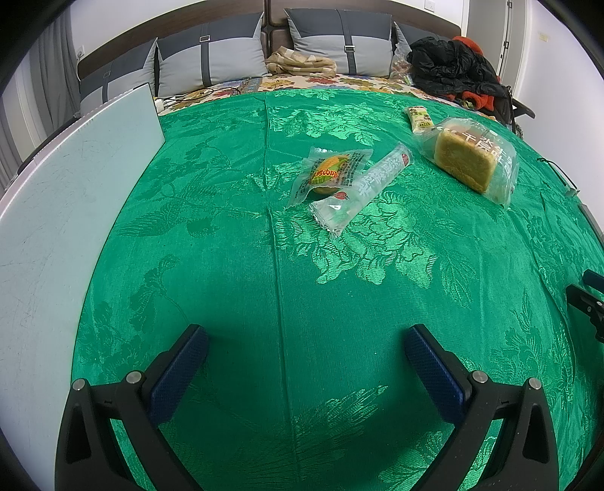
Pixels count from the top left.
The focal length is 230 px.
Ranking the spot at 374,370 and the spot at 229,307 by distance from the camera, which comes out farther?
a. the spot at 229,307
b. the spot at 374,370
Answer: a. the spot at 229,307
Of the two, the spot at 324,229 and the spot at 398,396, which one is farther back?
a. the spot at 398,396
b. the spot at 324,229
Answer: b. the spot at 324,229
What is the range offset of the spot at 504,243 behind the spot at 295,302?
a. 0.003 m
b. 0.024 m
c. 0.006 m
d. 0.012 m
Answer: b. 0.024 m
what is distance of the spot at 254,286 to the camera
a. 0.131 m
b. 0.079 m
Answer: a. 0.131 m
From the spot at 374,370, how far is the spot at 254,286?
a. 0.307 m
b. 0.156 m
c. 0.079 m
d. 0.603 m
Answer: c. 0.079 m
